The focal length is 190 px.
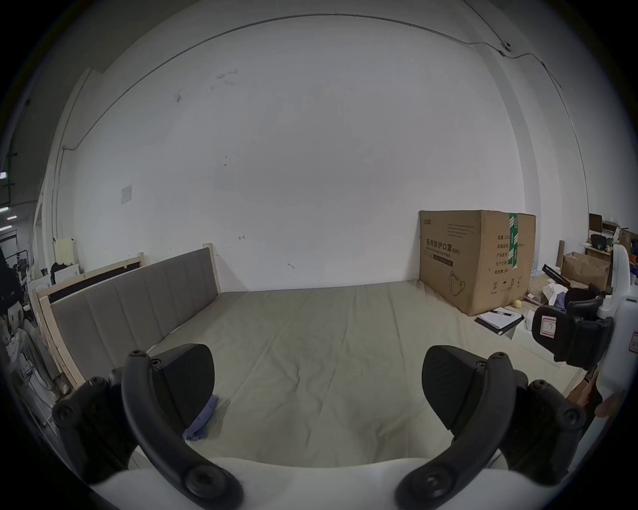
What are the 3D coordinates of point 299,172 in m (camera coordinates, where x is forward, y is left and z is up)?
(1.158, 0.129, 0.547)

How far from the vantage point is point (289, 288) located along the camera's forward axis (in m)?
1.304

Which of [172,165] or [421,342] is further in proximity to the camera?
[172,165]

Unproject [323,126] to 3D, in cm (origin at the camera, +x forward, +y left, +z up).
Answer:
(109.0, -2.4, 88.4)

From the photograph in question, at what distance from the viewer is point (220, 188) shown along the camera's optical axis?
117.5 centimetres

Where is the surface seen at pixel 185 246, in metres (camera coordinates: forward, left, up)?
(1.252, 1.054, 0.071)

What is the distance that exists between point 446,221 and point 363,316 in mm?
682

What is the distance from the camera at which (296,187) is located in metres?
1.176

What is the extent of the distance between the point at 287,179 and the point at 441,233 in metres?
1.015

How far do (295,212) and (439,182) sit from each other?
107.1 centimetres

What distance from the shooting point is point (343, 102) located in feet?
3.439

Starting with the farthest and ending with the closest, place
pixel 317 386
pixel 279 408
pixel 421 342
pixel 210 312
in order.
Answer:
pixel 210 312 → pixel 421 342 → pixel 317 386 → pixel 279 408

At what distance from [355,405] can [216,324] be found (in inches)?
29.73

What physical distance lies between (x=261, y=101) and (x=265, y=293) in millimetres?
1408

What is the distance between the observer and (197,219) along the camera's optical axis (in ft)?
3.985

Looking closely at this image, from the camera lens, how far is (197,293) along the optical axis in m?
1.008

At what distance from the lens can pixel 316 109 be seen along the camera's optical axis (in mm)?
1064

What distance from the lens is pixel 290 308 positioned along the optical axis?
3.254 feet

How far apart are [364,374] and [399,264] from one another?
933 millimetres

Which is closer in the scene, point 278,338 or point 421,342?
point 421,342

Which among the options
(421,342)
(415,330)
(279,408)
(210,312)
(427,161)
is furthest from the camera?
(427,161)

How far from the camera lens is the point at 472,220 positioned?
0.660 m

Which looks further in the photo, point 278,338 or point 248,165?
point 248,165
